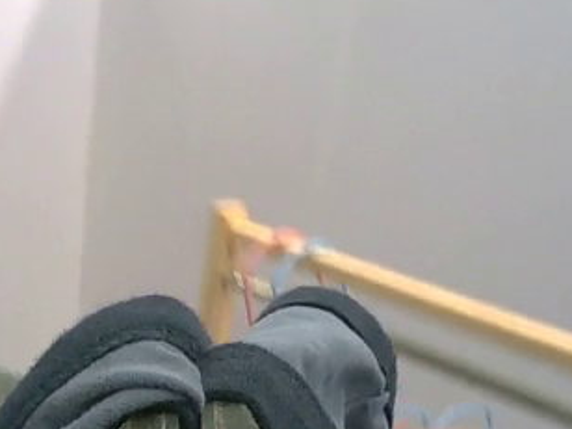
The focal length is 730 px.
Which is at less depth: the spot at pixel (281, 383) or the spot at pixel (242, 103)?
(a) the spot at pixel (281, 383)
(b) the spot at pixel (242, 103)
a
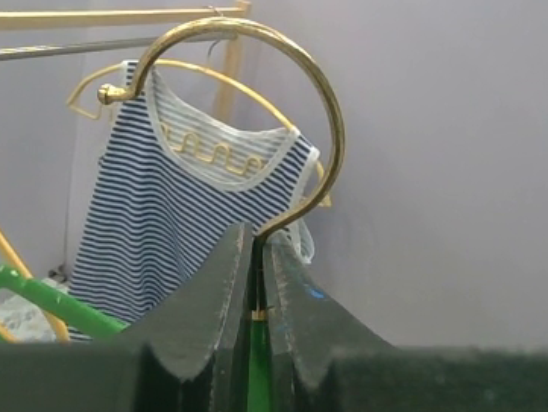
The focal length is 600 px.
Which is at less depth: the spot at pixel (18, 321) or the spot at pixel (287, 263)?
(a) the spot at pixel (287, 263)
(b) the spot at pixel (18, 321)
a
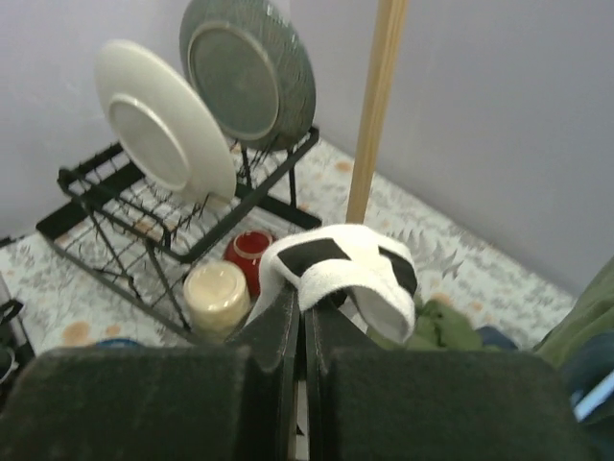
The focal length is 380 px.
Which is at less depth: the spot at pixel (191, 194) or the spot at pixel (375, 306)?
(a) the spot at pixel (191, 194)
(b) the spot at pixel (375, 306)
b
